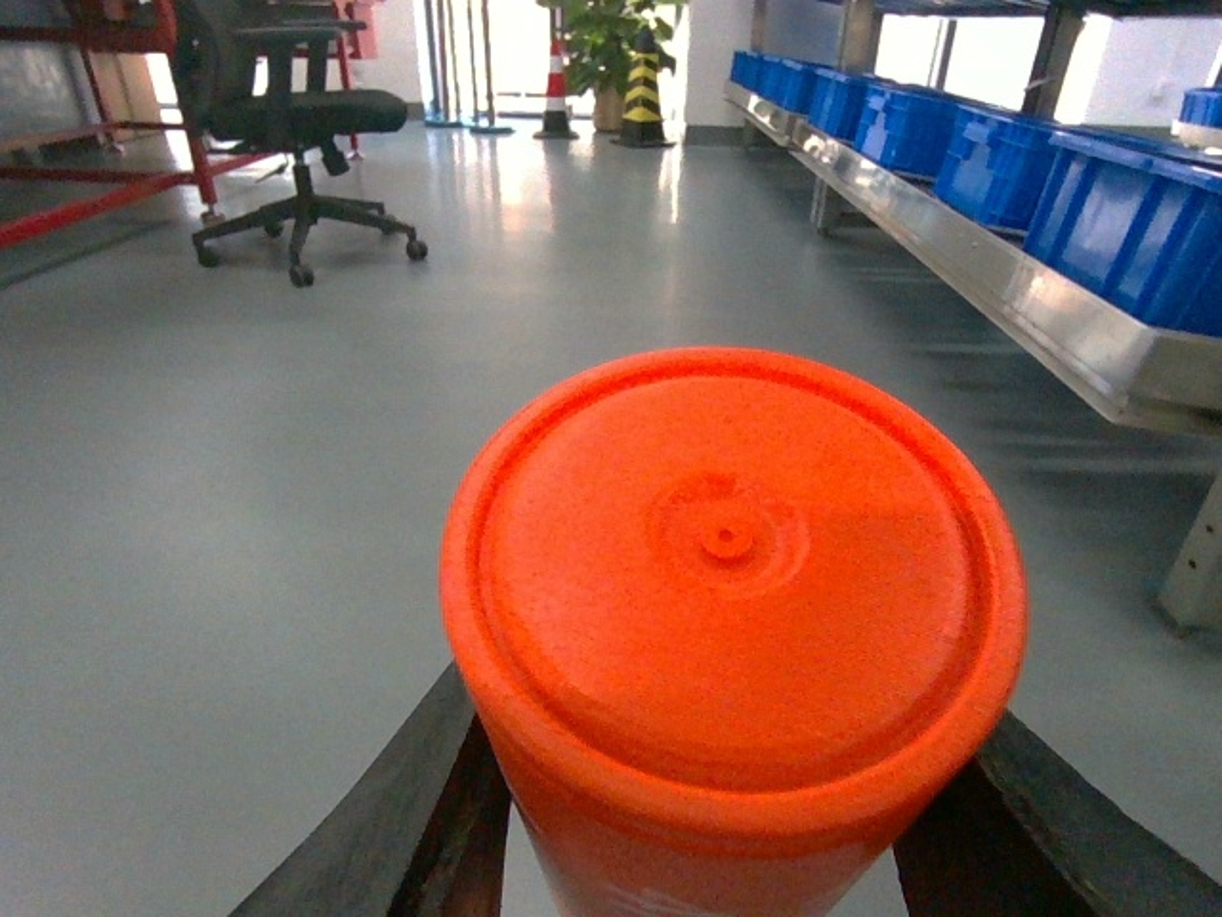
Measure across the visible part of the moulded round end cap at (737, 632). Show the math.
True size ≈ 4.7 cm
Opposite edges: (447, 632), (1026, 632)
Apparent size = 1026 − 447 = 579 px
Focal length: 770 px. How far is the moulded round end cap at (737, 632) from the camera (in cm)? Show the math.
Distance from the camera = focal length × true size / apparent size = 770 × 4.7 / 579 = 6.3 cm
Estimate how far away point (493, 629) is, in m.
0.062
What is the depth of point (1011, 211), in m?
1.214
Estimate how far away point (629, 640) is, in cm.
6.1
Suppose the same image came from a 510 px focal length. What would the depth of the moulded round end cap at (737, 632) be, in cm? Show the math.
Distance from the camera = focal length × true size / apparent size = 510 × 4.7 / 579 = 4.1 cm
